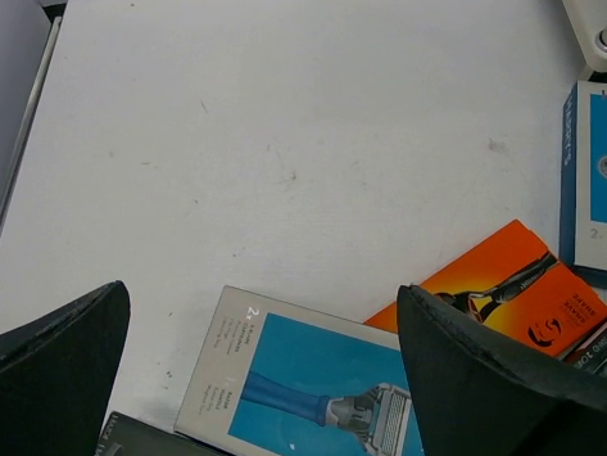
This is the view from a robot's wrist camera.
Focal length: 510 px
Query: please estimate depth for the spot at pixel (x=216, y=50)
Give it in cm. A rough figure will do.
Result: approx. 57 centimetres
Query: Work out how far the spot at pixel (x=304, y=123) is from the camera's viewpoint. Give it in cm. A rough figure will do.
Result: approx. 51 centimetres
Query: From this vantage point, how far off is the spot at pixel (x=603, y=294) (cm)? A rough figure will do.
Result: approx. 41 centimetres
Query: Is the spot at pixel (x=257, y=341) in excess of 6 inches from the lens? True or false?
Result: true
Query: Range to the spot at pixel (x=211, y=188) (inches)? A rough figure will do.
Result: approx. 19 inches
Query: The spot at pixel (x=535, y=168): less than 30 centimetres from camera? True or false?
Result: false
